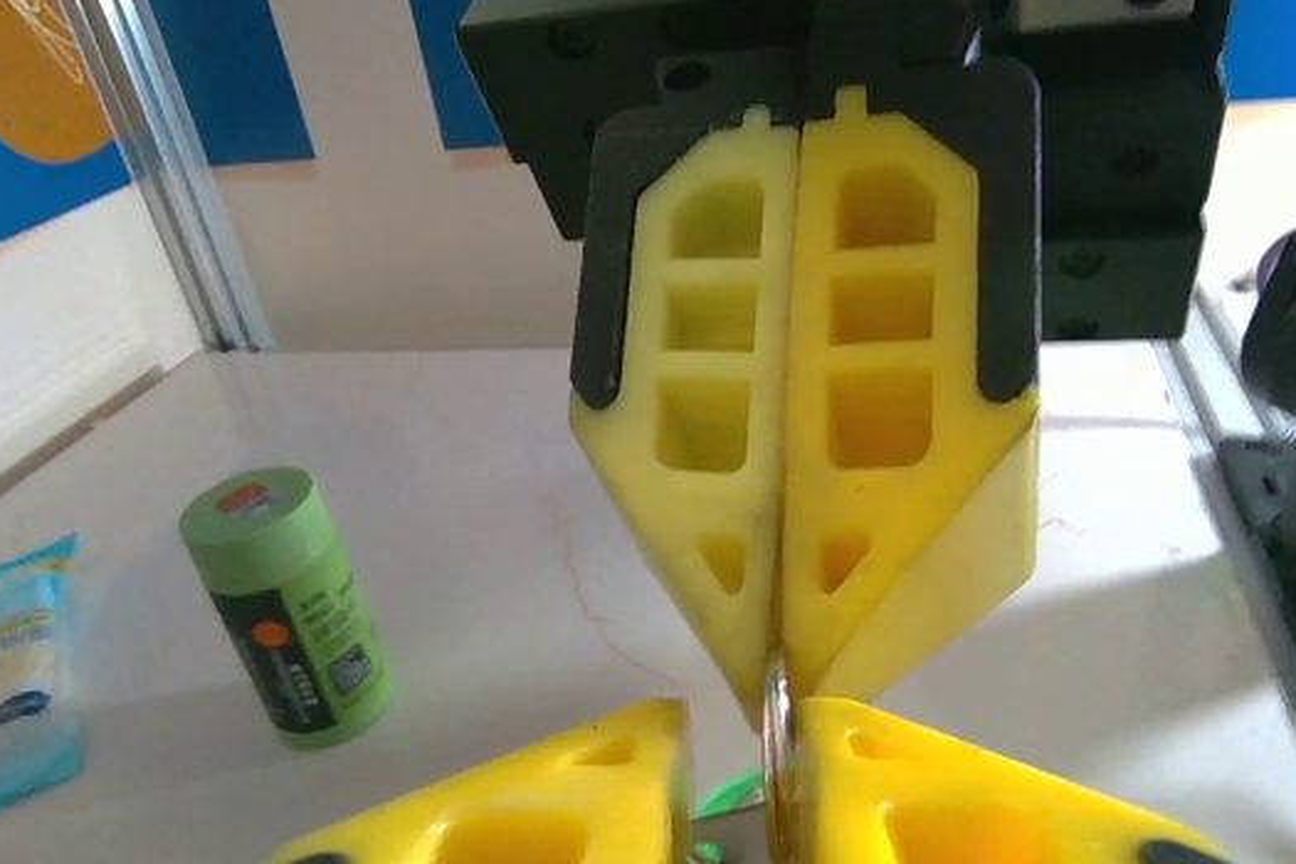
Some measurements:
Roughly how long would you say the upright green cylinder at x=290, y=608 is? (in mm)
Around 115 millimeters.

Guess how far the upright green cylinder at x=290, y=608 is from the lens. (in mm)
Around 360 millimeters.

